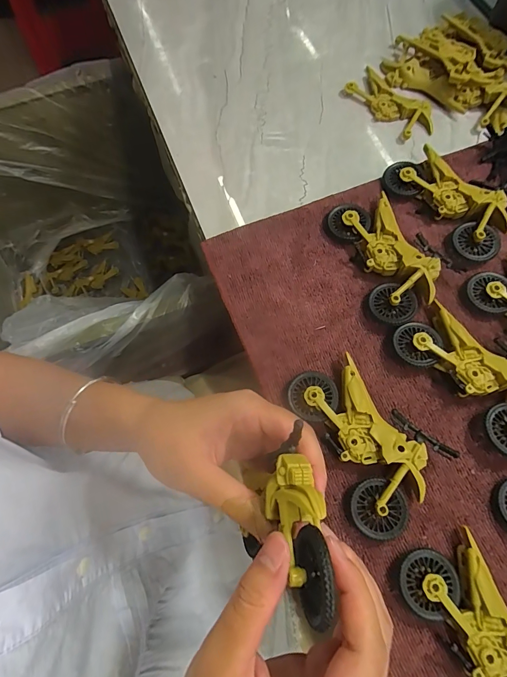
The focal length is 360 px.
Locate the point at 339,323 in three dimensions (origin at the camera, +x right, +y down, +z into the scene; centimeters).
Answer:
(6.9, -1.2, 29.1)

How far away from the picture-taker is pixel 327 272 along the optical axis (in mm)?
306

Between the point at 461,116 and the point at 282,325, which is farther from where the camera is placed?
the point at 461,116

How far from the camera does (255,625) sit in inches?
5.78

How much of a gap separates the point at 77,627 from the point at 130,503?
0.090 meters

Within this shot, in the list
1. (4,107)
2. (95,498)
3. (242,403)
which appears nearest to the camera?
(242,403)

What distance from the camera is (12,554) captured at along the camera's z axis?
0.187 metres

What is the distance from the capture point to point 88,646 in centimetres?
22.3

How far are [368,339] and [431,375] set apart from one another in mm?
53

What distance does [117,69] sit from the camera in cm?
54.8

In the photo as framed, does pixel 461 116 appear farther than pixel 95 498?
Yes

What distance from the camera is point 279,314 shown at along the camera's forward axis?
29.3 centimetres

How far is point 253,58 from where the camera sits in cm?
39.9

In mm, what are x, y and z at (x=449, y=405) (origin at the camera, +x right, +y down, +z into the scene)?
(146, 50, 267)

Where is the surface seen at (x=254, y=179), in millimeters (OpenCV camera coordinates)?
(1, -154, 348)

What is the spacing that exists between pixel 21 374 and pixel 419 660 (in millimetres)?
331

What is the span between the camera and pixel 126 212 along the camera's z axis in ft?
2.606

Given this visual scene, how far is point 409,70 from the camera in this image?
365 mm

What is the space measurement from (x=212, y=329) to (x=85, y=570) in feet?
1.002

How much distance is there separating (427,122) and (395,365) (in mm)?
255

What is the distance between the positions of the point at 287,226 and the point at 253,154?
98 millimetres

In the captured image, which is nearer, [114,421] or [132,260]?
[114,421]

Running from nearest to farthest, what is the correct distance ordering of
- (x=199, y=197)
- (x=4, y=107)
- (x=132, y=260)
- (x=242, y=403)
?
(x=242, y=403) → (x=199, y=197) → (x=4, y=107) → (x=132, y=260)
